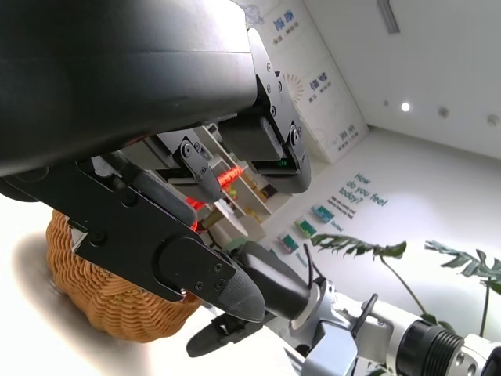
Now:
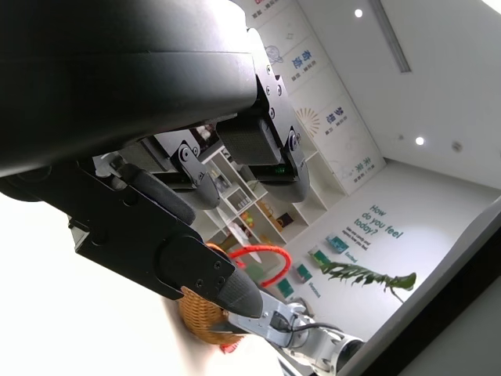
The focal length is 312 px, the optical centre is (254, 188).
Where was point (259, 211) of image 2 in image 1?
[243, 184]
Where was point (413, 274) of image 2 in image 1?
[404, 243]
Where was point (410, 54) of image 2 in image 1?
[400, 13]
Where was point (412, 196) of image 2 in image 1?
[397, 163]
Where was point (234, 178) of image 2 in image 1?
[216, 149]
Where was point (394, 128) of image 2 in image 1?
[380, 94]
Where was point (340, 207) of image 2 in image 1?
[324, 177]
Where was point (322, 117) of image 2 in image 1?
[306, 83]
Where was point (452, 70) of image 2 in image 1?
[443, 30]
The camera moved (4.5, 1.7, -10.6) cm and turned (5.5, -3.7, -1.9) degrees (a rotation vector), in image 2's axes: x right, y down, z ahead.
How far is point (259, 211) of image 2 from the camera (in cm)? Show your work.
In image 1: (243, 184)
Lens distortion: small
With the camera's turn undone = (243, 184) rotated by (-5.5, 3.7, 1.9) degrees = (263, 214)
Disparity in x = 263 − 259 = 4 px, too small to triangulate
Estimated depth ≈ 409.7 cm
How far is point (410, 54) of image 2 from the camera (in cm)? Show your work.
In image 1: (400, 13)
Lens distortion: small
With the camera's turn undone = (400, 13) rotated by (-5.5, 3.7, 1.9) degrees = (423, 51)
Disparity in x = 423 − 410 = 13 px
Pixels from centre = 423 − 254 = 169 px
Depth = (focal length × move right − pixels from centre × move ahead) / disparity = (312 × 4.5 − 169 × (-10.6)) / 13 = (1404 − (-1791.4)) / 13 = 3195.4 / 13 = 245.8 cm
